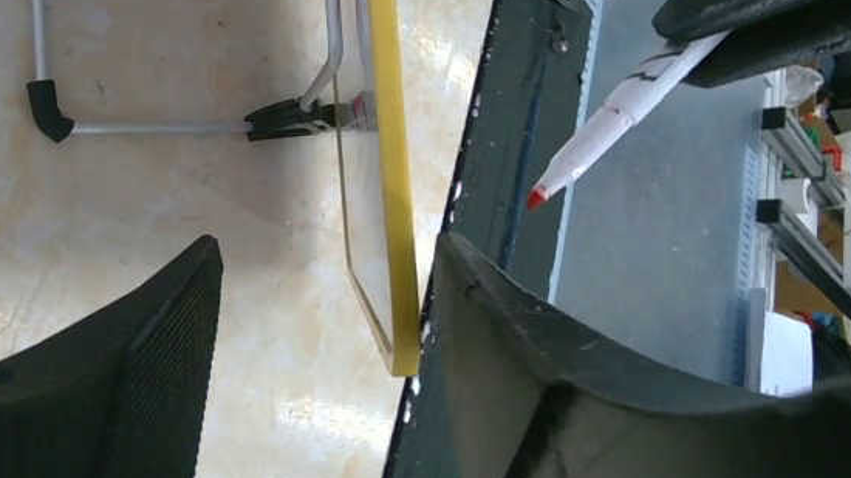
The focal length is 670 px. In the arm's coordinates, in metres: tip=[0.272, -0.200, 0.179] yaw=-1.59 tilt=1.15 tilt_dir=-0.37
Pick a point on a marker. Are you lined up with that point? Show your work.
Marker: at (642, 90)
Spot straight below the gripper: (87, 259)
Error right in the picture: about 0.067 m
Error up in the picture: about 0.039 m
Picture right, in the arm's axes = (cos(yaw), sin(yaw)) = (cos(-1.59), sin(-1.59)) = (-0.019, -1.000)
Picture up, in the arm's axes = (-sin(yaw), cos(yaw)) = (1.000, -0.019)
Move = error right * picture right + error up * picture up = 0.067 * (-0.019, -1.000) + 0.039 * (1.000, -0.019) = (0.038, -0.068) m
New position = tip + move = (0.272, -0.200) + (0.038, -0.068) = (0.310, -0.268) m
Length of the move = sqrt(0.038^2 + (-0.068)^2) = 0.078 m
Lined up (within 0.02 m)? 0.078 >= 0.02, so no
